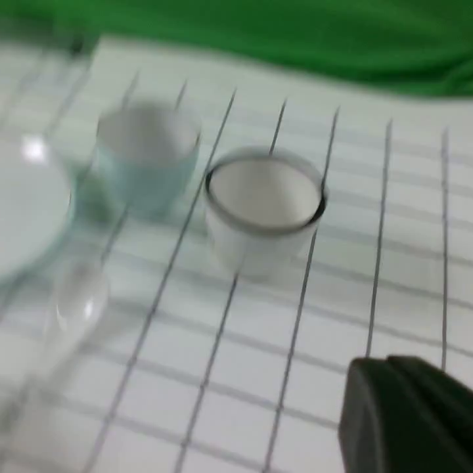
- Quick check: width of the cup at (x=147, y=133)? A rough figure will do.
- 7 cm
